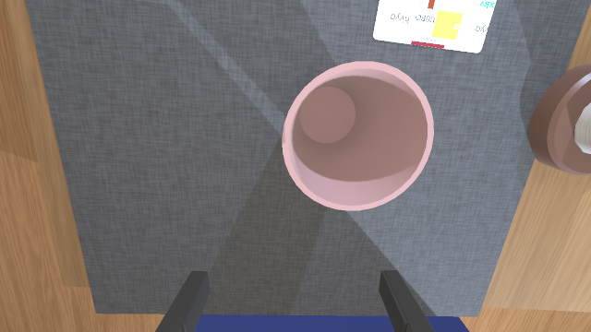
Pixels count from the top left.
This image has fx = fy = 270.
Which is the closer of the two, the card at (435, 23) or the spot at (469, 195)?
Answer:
card at (435, 23)
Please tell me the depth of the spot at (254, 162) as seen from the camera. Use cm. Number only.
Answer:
22.7
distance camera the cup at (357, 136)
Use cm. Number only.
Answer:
20.2
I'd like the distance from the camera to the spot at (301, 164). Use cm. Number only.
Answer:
15.0
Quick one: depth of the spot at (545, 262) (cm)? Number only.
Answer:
27.9
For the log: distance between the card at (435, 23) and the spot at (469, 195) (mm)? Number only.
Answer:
153
